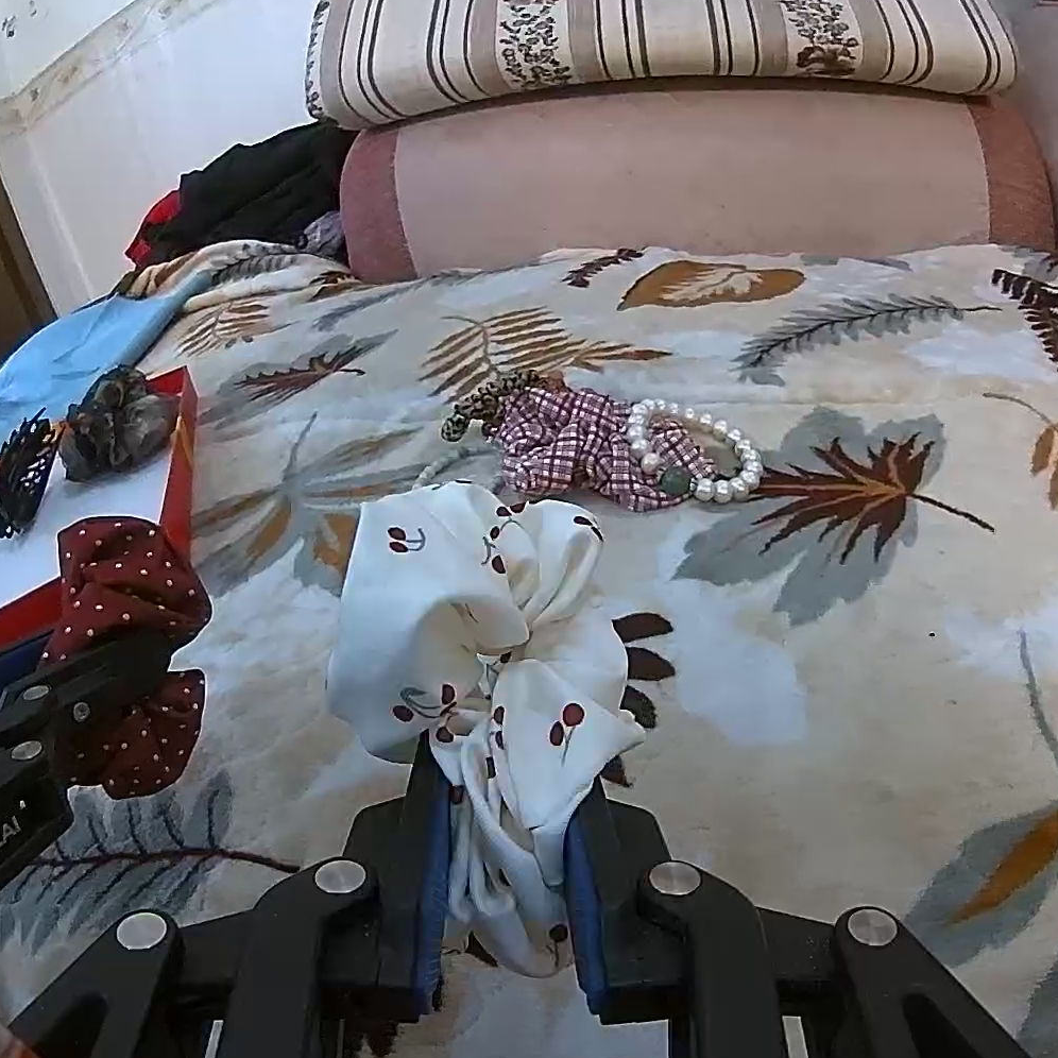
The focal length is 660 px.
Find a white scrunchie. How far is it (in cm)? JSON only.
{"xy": [468, 637], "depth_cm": 10.9}
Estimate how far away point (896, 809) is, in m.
0.147
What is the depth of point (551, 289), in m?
0.488
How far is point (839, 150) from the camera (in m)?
0.456
